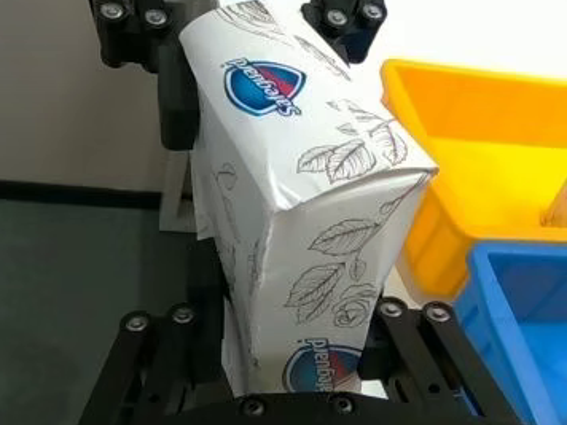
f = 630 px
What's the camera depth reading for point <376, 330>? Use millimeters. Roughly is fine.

Around 154 millimetres

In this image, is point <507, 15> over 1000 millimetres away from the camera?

No

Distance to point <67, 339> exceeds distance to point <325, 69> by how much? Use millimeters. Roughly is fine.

Around 897 millimetres

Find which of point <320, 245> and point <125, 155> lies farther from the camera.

Point <125, 155>

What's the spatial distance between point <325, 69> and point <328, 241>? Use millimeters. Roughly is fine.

Around 39 millimetres

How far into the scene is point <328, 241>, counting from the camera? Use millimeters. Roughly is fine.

Around 120 millimetres

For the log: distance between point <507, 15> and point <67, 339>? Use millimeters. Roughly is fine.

Around 823 millimetres

